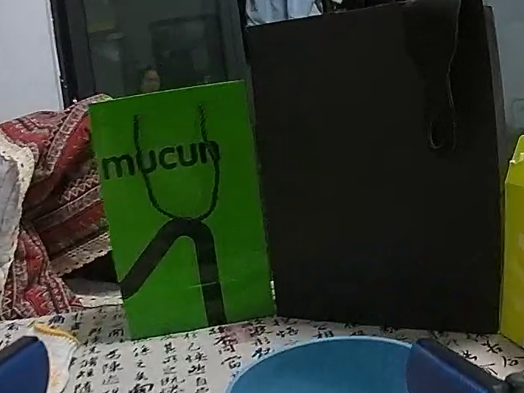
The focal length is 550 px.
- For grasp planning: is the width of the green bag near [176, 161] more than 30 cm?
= No
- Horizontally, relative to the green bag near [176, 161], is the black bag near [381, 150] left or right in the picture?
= right
